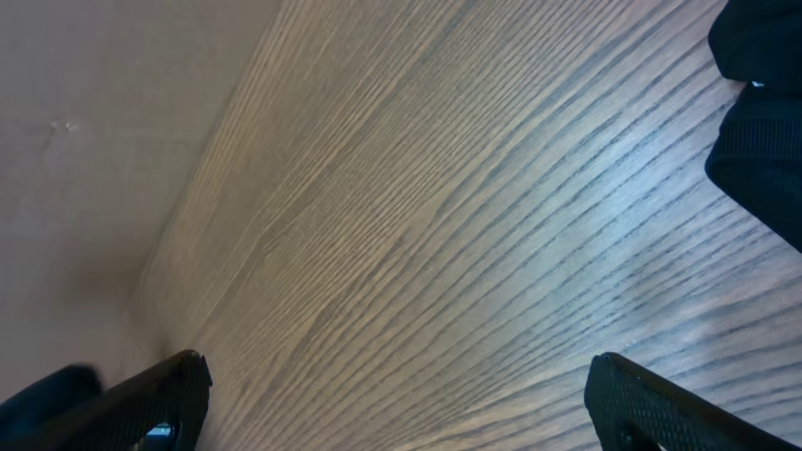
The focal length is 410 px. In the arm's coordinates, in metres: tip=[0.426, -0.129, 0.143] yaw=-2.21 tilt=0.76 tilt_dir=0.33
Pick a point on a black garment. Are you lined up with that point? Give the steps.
Black garment: pixel (753, 168)
Spot straight below the gripper: (575, 284)
Offset right in the image: about 0.070 m
Offset up in the image: about 0.056 m
Image right, in the arm's axes = (cos(yaw), sin(yaw)) = (cos(-2.21), sin(-2.21)) = (-0.597, -0.803)
Image up, in the arm's axes = (-sin(yaw), cos(yaw)) = (0.803, -0.597)
Move = offset right * image right + offset up * image up = 0.070 * (-0.597, -0.803) + 0.056 * (0.803, -0.597) = (0.003, -0.090) m
New position = tip + move = (0.426, -0.129) + (0.003, -0.090) = (0.429, -0.219) m
Distance to move = sqrt(0.003^2 + (-0.090)^2) = 0.090 m
Lined up (within 0.02 m)? 0.090 >= 0.02, so no
